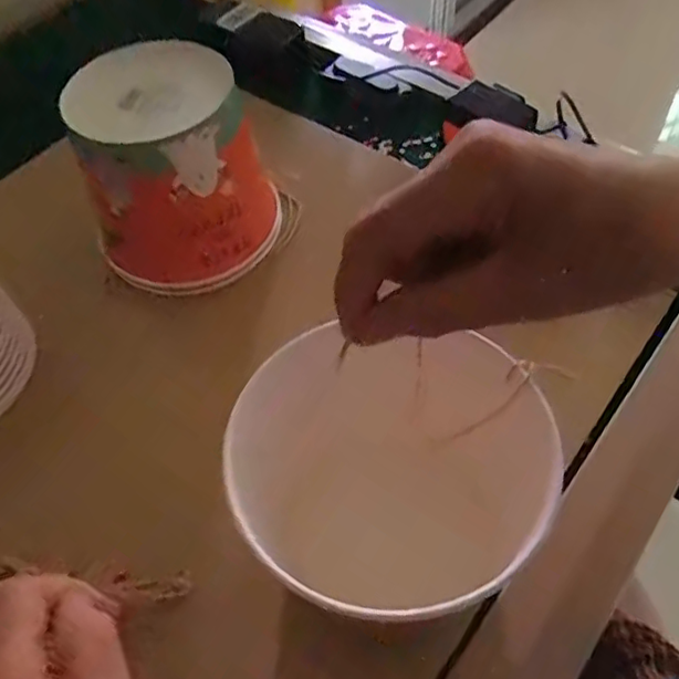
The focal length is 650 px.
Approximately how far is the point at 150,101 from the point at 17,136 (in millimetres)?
455

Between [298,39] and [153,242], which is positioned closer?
[153,242]

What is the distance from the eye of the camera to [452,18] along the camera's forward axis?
258.6cm

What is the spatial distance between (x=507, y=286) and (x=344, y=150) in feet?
1.52

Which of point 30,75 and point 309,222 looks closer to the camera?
point 309,222

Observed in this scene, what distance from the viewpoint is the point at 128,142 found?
0.46 meters

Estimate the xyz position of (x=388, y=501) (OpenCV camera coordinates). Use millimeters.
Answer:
(28, 93, 374)

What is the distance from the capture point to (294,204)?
62.0 cm

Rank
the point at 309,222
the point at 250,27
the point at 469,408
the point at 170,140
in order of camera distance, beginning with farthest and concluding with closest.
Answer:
the point at 250,27 > the point at 309,222 > the point at 170,140 > the point at 469,408

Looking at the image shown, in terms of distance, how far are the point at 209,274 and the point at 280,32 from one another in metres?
0.33

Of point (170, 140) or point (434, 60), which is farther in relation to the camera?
point (434, 60)

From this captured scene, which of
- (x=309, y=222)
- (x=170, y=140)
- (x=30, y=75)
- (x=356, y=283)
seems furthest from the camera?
(x=30, y=75)

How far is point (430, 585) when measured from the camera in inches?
14.83

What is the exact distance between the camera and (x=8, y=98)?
2.712 feet

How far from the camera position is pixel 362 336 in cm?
24.6

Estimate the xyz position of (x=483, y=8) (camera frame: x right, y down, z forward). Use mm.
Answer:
(562, -1290, 2550)

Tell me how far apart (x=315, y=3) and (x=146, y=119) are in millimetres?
1265

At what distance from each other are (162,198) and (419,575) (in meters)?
0.33

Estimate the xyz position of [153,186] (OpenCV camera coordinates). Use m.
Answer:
(-0.140, -0.115, 0.491)

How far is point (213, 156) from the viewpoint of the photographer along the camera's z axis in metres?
0.48

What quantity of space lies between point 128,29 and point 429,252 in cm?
73.8

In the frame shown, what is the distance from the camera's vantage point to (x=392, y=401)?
367 mm

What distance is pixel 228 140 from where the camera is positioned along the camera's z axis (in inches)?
20.06
